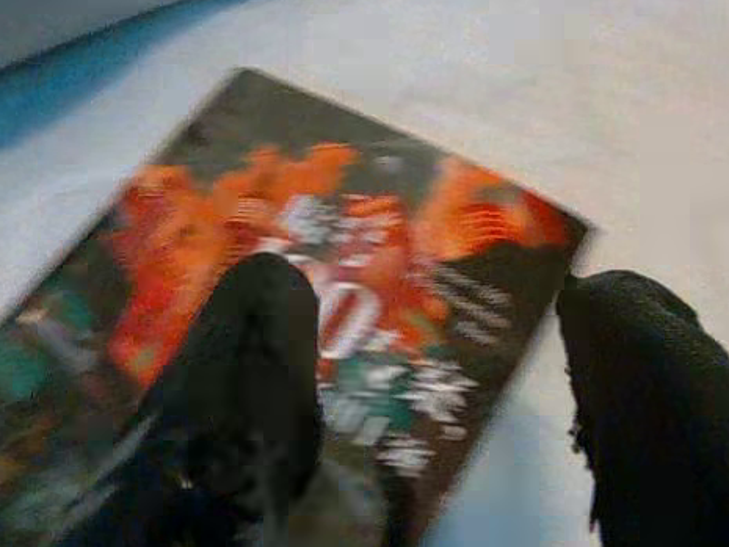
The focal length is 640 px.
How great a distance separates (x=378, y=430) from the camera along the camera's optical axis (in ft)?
0.601

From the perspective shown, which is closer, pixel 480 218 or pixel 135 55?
pixel 480 218

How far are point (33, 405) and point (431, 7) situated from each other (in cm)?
22.7

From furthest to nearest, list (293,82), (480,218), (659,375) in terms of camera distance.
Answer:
1. (293,82)
2. (480,218)
3. (659,375)

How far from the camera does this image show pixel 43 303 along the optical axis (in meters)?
0.213

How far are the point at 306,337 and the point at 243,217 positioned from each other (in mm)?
136

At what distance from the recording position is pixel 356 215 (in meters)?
0.220

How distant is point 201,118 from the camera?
250 mm

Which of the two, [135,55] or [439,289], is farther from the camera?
[135,55]

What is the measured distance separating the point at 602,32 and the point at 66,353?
0.829 feet

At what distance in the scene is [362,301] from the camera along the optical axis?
0.202 meters

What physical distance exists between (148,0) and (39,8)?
0.141ft

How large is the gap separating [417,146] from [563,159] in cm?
5.7

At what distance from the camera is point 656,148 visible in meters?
0.247

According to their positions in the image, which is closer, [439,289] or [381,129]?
[439,289]

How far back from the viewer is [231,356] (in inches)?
2.80

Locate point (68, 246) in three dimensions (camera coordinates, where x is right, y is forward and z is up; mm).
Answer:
(-102, 224, 9)

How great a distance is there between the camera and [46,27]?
0.239 m

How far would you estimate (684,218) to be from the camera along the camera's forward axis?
230 millimetres

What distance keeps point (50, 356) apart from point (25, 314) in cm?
2.0

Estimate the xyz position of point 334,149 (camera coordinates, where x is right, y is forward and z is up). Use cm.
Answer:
(-1.1, 23.9, 4.6)

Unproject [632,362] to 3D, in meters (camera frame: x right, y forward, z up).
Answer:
(0.032, 0.076, -0.011)

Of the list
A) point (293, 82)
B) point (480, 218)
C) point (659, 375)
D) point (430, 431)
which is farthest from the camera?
point (293, 82)
